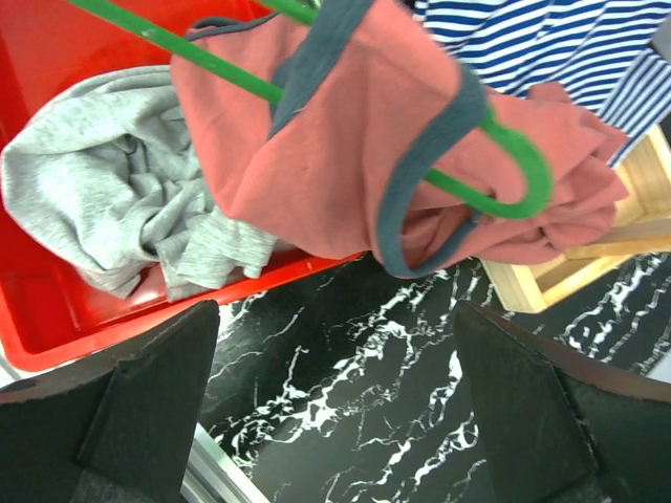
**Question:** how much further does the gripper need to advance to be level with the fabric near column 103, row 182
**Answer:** 0.175 meters.

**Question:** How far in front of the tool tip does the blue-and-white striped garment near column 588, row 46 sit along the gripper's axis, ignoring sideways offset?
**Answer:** 0.284 meters.

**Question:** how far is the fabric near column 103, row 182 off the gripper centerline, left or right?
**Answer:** Left 0.187 meters.

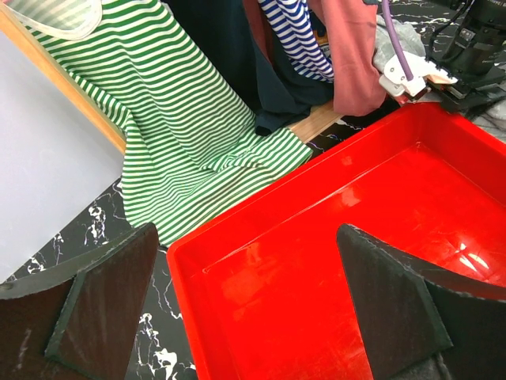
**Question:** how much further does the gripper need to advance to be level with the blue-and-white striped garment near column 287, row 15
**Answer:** 0.290 meters.

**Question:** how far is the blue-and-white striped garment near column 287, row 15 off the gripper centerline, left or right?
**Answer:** Right 0.037 meters.

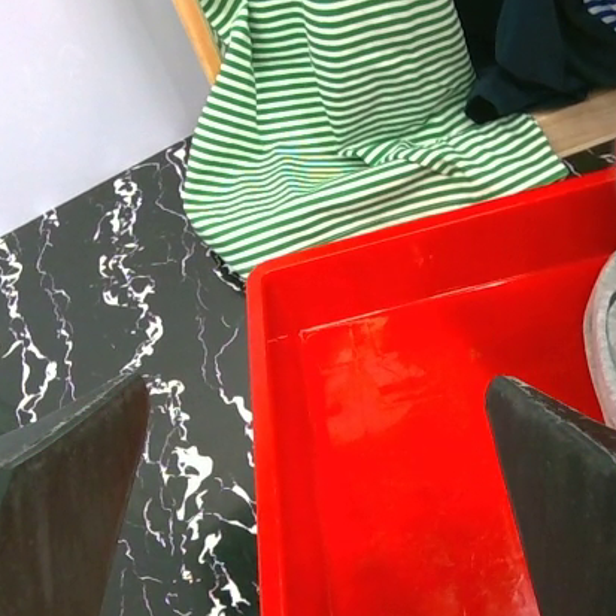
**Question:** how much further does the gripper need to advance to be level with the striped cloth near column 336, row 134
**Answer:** 0.383 meters.

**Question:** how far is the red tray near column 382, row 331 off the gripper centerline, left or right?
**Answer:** Right 0.042 meters.

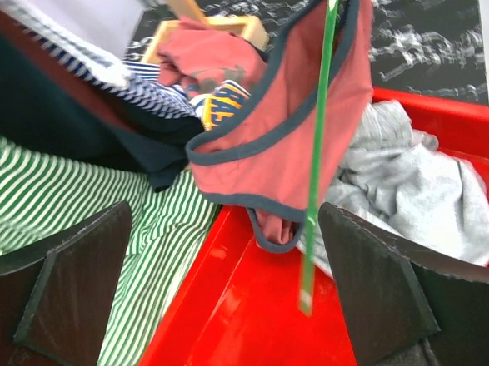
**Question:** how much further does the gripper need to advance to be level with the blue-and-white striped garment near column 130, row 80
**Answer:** 0.172 meters.

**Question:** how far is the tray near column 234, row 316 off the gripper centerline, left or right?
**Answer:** Right 0.004 meters.

